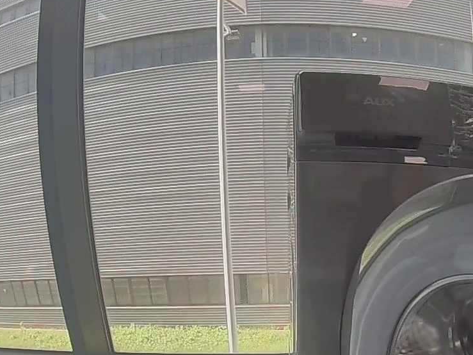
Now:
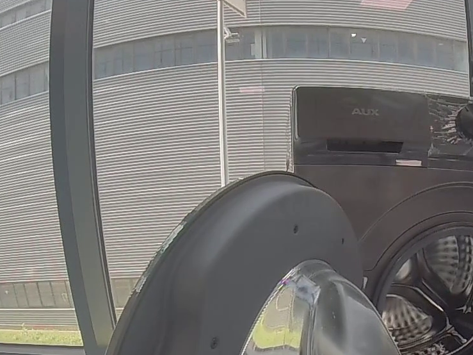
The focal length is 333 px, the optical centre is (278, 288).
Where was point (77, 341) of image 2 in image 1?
[68, 345]
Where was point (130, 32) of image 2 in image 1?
[129, 30]
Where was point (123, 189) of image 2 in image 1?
[119, 188]
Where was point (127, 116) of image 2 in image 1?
[124, 114]
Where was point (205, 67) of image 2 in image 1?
[204, 65]
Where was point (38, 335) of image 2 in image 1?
[36, 334]
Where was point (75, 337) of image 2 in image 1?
[68, 339]
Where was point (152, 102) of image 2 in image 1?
[148, 97]
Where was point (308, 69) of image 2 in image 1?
[309, 67]
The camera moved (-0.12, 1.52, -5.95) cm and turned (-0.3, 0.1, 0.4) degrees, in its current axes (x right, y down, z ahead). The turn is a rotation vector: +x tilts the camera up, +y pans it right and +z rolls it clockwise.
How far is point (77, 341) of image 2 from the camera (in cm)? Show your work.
In image 1: (68, 345)
Lens distortion: too large to triangulate
Estimated depth ~ 128.8 cm
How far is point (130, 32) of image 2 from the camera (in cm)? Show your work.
In image 1: (129, 30)
Lens distortion: too large to triangulate
Estimated depth ~ 93.5 cm
